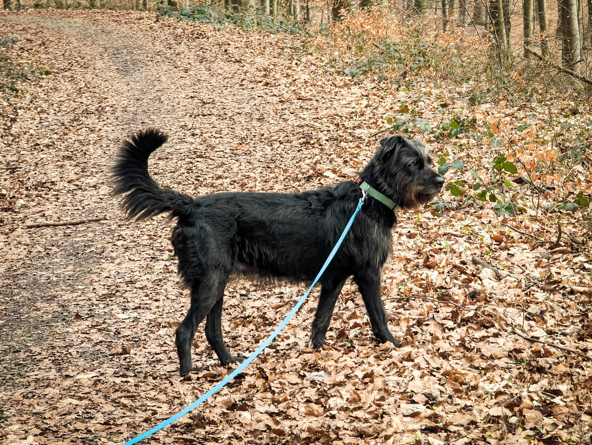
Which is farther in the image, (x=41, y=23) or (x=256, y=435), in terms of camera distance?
(x=41, y=23)

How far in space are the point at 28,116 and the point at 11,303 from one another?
11116mm

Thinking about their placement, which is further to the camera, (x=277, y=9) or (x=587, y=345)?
(x=277, y=9)

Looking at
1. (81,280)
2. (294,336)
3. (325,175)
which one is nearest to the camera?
(294,336)

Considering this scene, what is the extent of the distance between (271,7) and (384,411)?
28233 millimetres

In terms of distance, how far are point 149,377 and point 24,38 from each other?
24.4 metres

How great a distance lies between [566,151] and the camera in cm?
879

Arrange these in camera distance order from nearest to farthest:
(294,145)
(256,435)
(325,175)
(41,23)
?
(256,435), (325,175), (294,145), (41,23)

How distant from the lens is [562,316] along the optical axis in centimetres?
506

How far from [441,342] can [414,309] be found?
2.94 feet

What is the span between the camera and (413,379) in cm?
432

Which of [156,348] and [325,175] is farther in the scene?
[325,175]

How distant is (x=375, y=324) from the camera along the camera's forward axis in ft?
16.6

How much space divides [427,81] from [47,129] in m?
12.1

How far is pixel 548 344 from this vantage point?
14.6 feet

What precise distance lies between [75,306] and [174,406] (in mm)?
3229

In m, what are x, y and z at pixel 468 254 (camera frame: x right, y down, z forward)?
(2.52, 0.47, 6.68)

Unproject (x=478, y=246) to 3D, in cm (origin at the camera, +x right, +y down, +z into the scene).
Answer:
(274, 37, 686)

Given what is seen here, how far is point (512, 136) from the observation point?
9039mm

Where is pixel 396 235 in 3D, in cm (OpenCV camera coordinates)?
(168, 22, 762)

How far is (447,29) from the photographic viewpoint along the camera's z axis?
1496 centimetres

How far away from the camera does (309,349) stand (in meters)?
5.29

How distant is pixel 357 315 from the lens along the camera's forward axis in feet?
19.5
